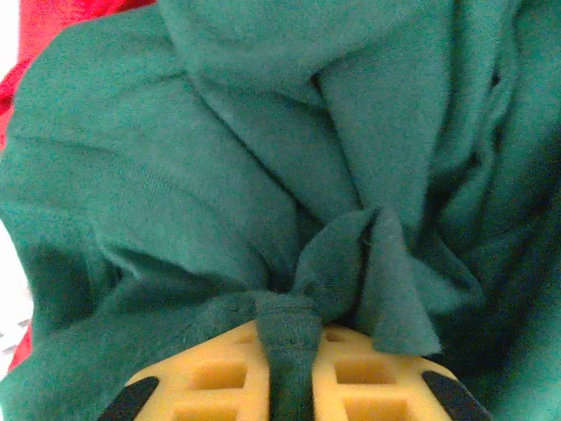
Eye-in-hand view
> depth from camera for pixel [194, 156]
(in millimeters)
102 mm
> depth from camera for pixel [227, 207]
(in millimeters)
102 mm
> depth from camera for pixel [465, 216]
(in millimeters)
96 mm
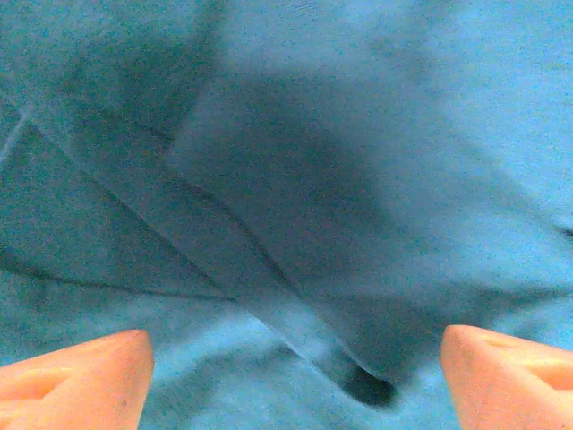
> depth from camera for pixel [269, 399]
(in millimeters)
135 mm
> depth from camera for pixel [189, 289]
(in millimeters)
128 mm
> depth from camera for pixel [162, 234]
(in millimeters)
124 mm
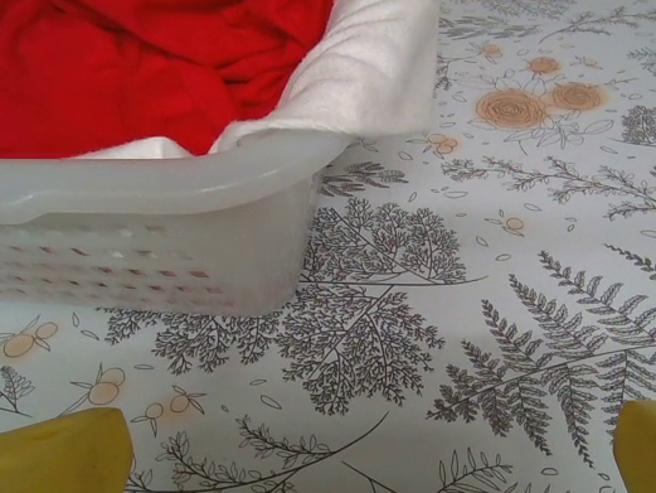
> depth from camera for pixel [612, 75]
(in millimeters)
290 mm
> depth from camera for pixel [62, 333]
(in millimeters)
208 mm
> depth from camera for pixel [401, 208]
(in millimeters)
234 mm
